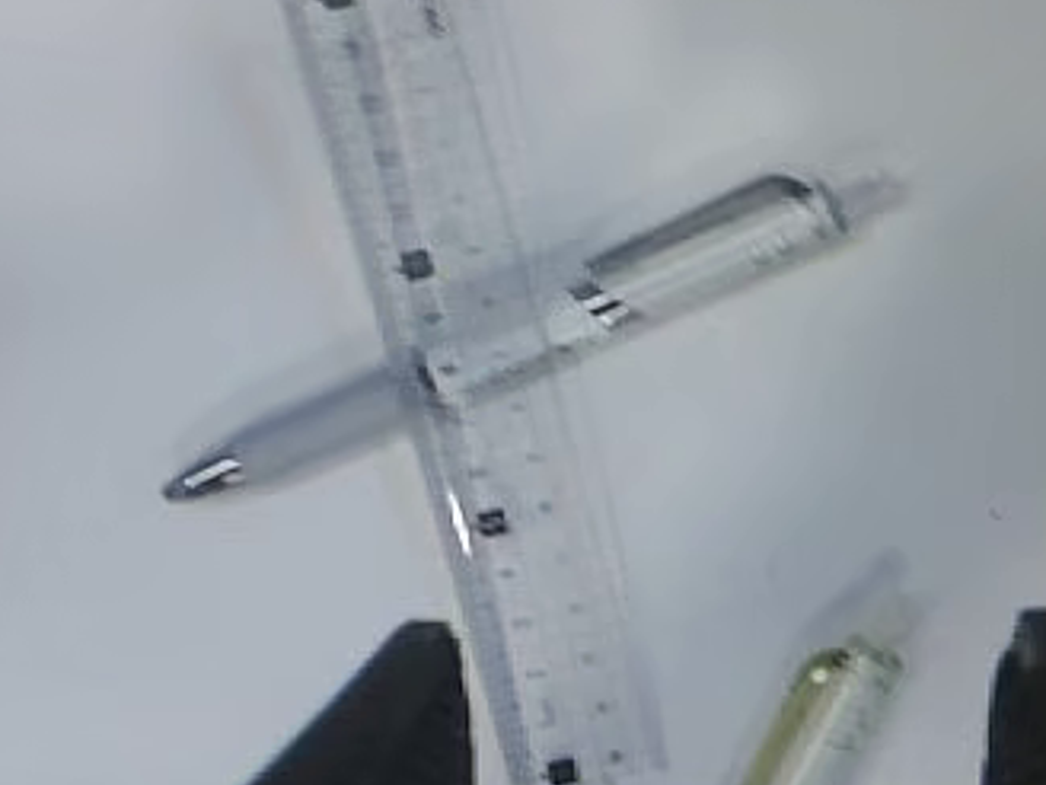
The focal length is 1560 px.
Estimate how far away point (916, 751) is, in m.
0.30
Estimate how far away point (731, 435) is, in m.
0.30
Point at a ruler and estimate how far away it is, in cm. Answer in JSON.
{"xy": [400, 65], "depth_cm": 29.7}
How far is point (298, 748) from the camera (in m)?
0.09
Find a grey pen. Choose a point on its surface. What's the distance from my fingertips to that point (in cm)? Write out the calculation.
Where the fingertips would meet: pixel (722, 660), depth ≈ 12.1 cm
Grey pen: pixel (770, 224), depth ≈ 29.7 cm
Forward = object depth − fingertip depth = 29.7 − 12.1 = 17.6 cm
Right of the fingertips ≈ 0.7 cm
Down from the fingertips ≈ -4.6 cm
Straight-line distance = √(forward² + right² + down²) = √(17.6² + 0.7² + (-4.6)²) = 18.2 cm
